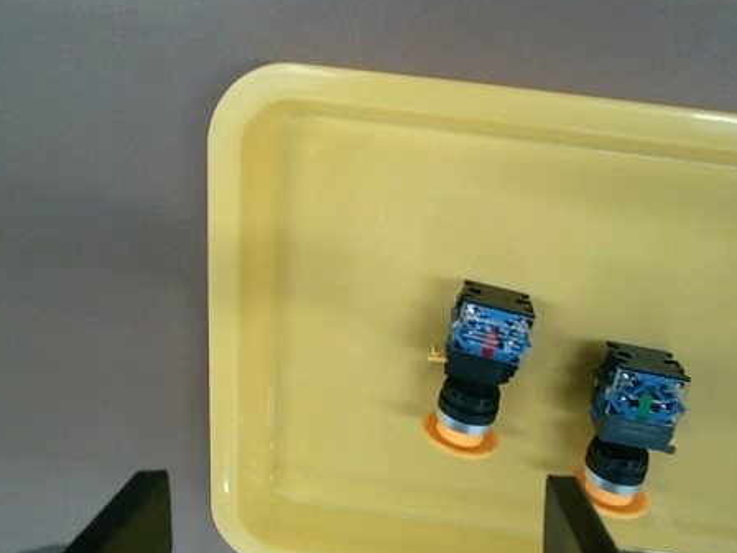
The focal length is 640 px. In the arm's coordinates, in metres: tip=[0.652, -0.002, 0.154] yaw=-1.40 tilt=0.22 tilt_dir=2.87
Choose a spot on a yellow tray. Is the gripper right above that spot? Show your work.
Yellow tray: at (367, 171)
Spot straight below the gripper: (410, 282)
Error right in the image ≈ -0.019 m
Error up in the image ≈ 0.054 m
Image right, in the arm's axes = (cos(yaw), sin(yaw)) = (cos(-1.40), sin(-1.40)) = (0.170, -0.985)
Image up, in the arm's axes = (-sin(yaw), cos(yaw)) = (0.985, 0.170)
Move = error right · image right + error up · image up = -0.019 · (0.170, -0.985) + 0.054 · (0.985, 0.170) = (0.050, 0.028) m
Goal = tip + move = (0.652, -0.002) + (0.050, 0.028) = (0.702, 0.026) m
Length of the move = √(0.050² + 0.028²) = 0.057 m
Lined up (within 0.02 m)? 0.057 ≥ 0.02, so no
